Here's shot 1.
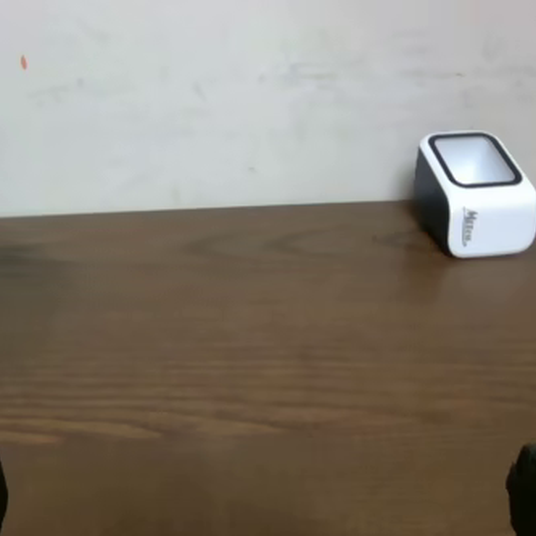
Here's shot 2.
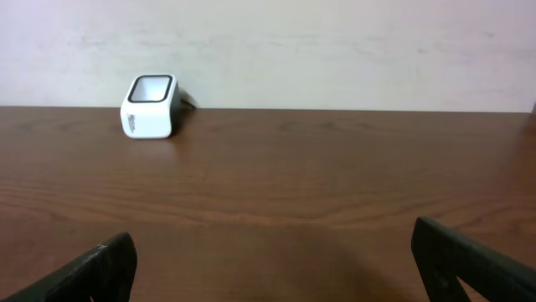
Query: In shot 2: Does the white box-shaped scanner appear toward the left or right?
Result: left
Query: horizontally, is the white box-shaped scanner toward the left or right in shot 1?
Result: right
